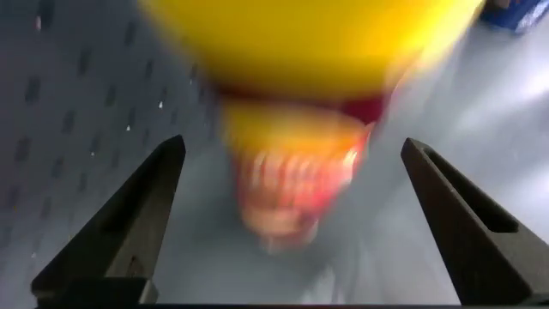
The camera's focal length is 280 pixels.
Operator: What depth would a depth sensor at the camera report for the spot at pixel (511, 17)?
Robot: It's about 12.2 inches away.
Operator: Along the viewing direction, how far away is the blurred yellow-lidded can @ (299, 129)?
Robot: Somewhere near 3.0 inches.
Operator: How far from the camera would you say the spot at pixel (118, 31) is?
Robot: I'd say 6.6 inches.
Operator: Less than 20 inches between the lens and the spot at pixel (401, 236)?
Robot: yes
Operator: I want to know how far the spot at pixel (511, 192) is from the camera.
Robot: 9.9 inches, roughly.
